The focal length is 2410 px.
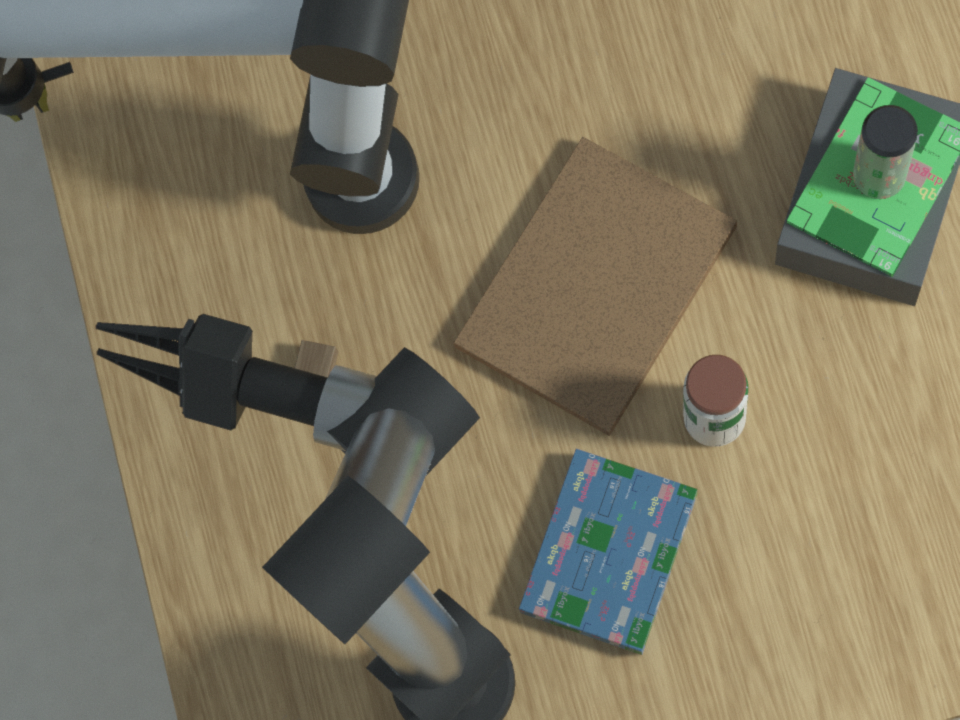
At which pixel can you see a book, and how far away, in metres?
(863,215), 2.410 metres

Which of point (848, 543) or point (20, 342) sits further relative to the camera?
point (20, 342)

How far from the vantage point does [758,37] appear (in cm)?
255.4

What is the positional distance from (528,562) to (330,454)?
0.767 feet

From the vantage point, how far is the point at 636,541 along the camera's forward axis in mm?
2400

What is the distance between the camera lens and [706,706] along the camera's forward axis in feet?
7.812

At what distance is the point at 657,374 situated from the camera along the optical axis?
2471mm

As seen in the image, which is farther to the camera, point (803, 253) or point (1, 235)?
point (1, 235)

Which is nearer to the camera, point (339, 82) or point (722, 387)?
point (339, 82)

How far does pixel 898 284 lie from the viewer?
2413mm

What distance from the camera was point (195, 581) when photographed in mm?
2456

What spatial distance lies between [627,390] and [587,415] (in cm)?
4.8

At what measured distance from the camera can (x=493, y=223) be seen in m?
2.527

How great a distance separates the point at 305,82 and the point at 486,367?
37.4 centimetres

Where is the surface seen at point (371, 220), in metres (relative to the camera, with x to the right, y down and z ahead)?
(-0.113, -0.145, 2.503)

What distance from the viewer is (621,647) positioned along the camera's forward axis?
2.398 meters

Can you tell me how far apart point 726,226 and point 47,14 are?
730 millimetres

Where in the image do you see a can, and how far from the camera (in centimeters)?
(884, 151), 228.5 centimeters

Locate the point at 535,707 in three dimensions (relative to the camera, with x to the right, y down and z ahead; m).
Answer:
(0.055, 0.345, 2.395)
